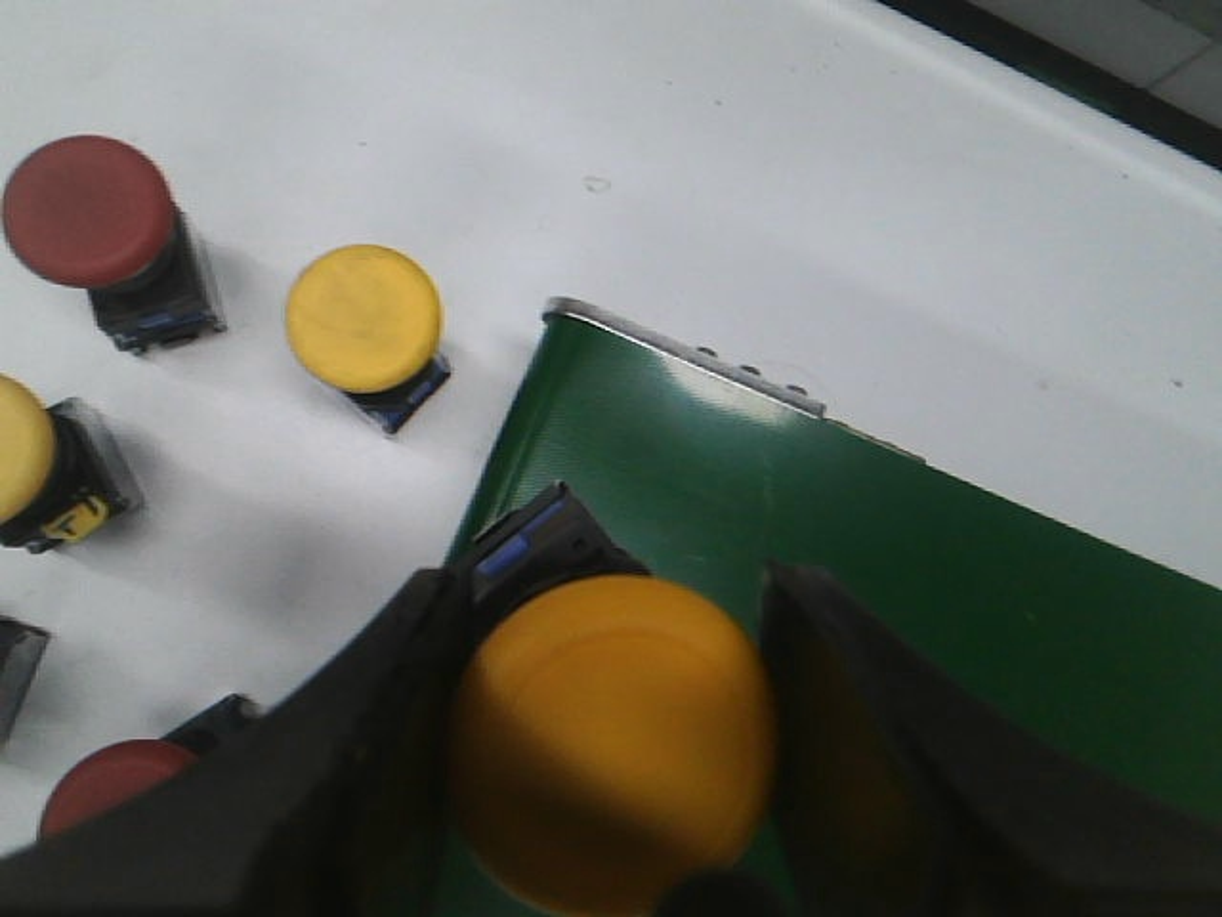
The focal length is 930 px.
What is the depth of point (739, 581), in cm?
24.5
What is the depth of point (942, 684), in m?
0.09
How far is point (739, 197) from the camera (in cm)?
34.1
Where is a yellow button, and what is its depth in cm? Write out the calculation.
Location: (611, 736)
Edge pixels: (451, 746), (772, 746)
Apparent span = 772 - 451 = 321 px
Physical span ~ 3.7 cm
Distance from the camera = focal length * physical span / apparent span = 930 * 3.7 / 321 = 10.7 cm
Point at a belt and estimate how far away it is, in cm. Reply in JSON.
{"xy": [919, 572], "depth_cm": 25.3}
